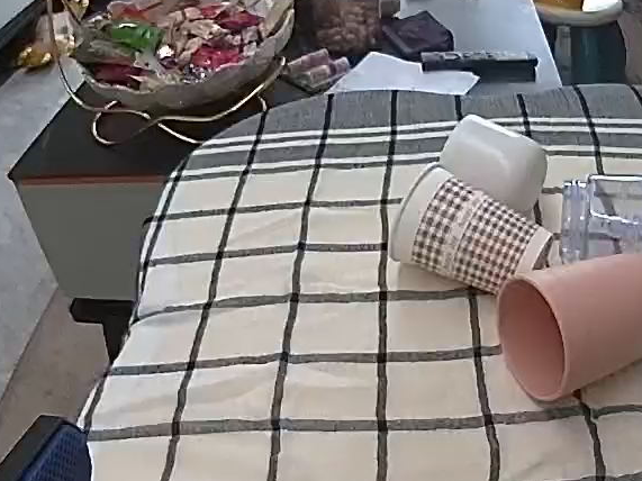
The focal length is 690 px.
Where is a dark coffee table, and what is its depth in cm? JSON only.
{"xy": [511, 19], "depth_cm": 103.3}
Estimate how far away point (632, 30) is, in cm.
190.9
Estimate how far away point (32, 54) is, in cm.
197.2
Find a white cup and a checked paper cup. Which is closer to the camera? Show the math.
White cup: pixel (490, 156), depth ≈ 48.3 cm
Checked paper cup: pixel (471, 232), depth ≈ 42.7 cm
Depths: 42.7 < 48.3
Closer to the camera: checked paper cup
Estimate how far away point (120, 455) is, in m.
0.366
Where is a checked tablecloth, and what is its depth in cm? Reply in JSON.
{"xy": [340, 472], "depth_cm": 35.7}
